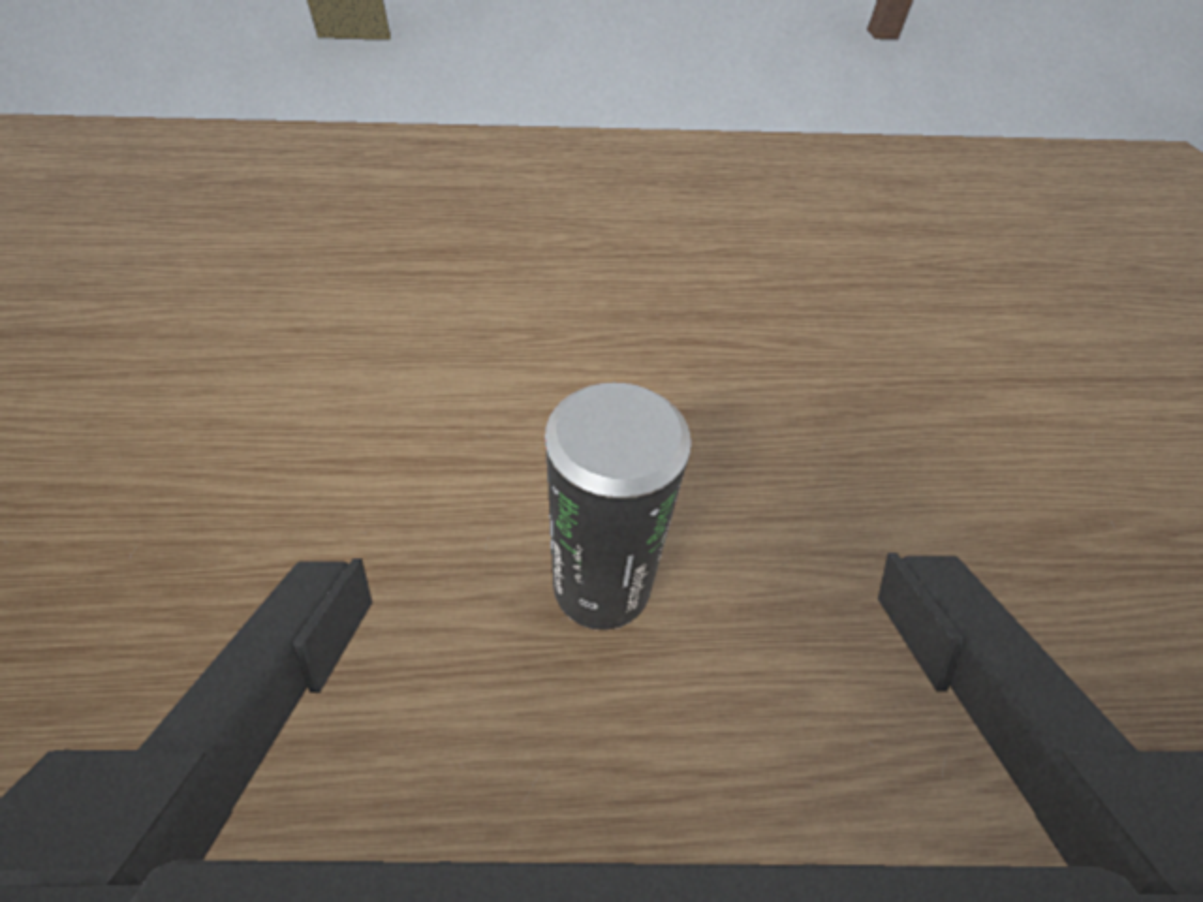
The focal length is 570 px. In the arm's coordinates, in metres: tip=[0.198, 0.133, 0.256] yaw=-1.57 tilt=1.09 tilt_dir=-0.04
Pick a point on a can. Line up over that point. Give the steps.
Can: at (611, 498)
Spot straight below the gripper: (593, 745)
Offset right in the image ≈ 0.001 m
Offset up in the image ≈ 0.052 m
Image right, in the arm's axes = (cos(yaw), sin(yaw)) = (cos(-1.57), sin(-1.57)) = (0.001, -1.000)
Image up, in the arm's axes = (-sin(yaw), cos(yaw)) = (1.000, 0.001)
Move = offset right · image right + offset up · image up = 0.001 · (0.001, -1.000) + 0.052 · (1.000, 0.001) = (0.052, -0.001) m
Target = tip + move = (0.198, 0.133) + (0.052, -0.001) = (0.250, 0.132) m
Length of the move = √(0.052² + (-0.001)²) = 0.052 m
Lined up before moving (within 0.02 m)? 0.052 ≥ 0.02, so no
